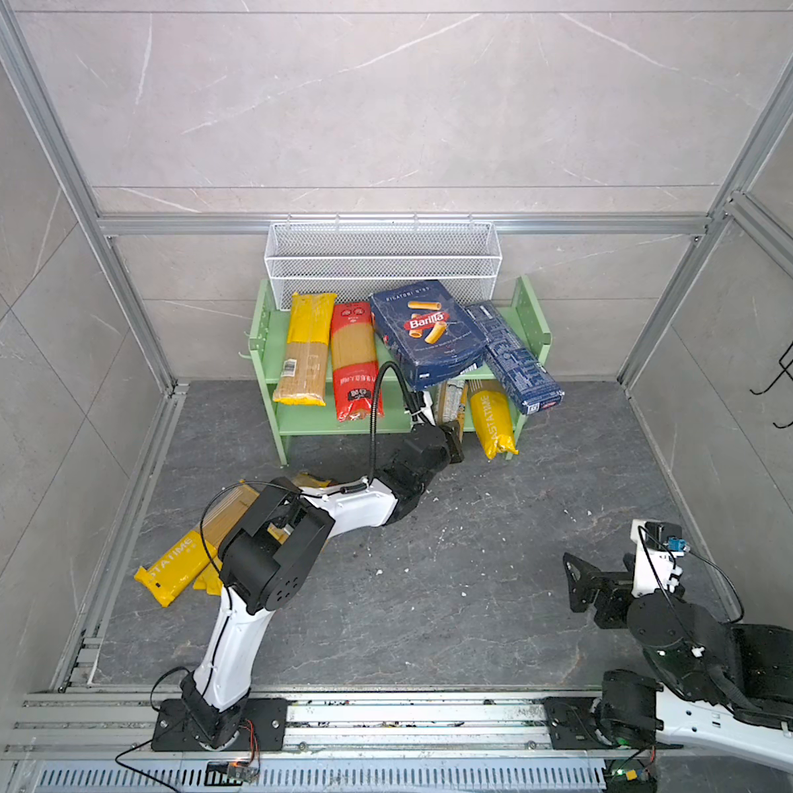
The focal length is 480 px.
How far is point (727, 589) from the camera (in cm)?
94.0
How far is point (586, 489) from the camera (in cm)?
103.2
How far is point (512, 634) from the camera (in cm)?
84.2
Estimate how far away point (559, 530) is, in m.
0.97
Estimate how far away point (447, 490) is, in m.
1.02
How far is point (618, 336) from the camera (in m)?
1.17
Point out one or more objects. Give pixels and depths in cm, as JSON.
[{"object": "blue Barilla rigatoni box", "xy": [437, 338], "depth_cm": 83.4}, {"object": "yellow Pastatime spaghetti bag", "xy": [491, 414], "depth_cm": 94.2}, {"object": "yellow top brown spaghetti bag", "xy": [305, 367], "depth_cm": 82.6}, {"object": "long blue spaghetti box", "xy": [533, 390], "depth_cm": 78.2}, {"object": "green metal shelf", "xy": [535, 330], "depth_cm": 82.3}]
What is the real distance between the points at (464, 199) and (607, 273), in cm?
36.6
